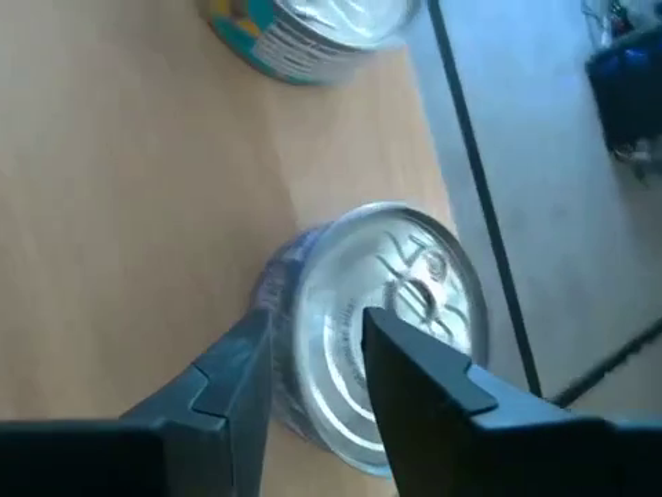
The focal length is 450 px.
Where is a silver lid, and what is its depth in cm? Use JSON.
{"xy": [360, 22], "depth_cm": 15.5}
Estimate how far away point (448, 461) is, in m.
0.064
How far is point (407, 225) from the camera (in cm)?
15.5
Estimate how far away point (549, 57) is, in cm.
201.6
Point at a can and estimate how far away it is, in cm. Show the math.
Pixel: (381, 260)
Opposite edges: (282, 420), (447, 231)
Span in pixels = sqrt((447 - 282)**2 + (420 - 231)**2) = 251 px
Real span ~ 8.8 cm
Distance from the camera = focal length * real span / span in pixels = 450 * 8.8 / 251 = 15.8 cm
